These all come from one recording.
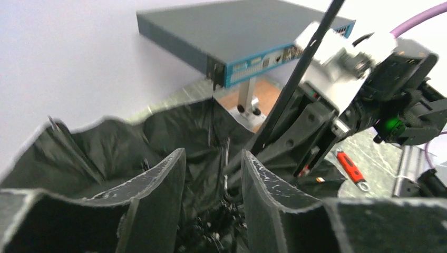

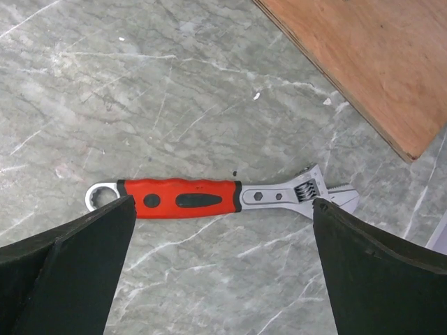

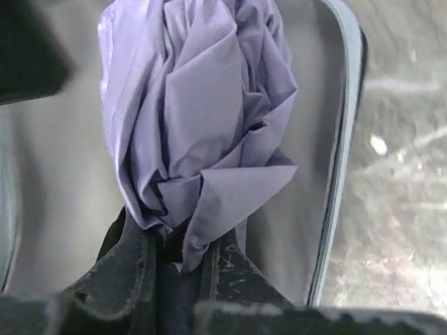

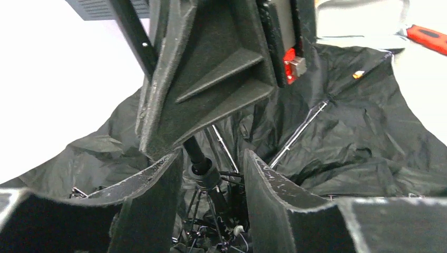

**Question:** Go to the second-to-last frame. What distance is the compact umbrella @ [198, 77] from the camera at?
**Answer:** ~97 millimetres.

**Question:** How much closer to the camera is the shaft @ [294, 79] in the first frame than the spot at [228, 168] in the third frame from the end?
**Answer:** 90 millimetres.

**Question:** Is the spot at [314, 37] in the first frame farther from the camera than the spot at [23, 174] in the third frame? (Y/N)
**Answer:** N.

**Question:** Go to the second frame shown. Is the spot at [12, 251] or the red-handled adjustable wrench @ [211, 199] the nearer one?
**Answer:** The spot at [12, 251].

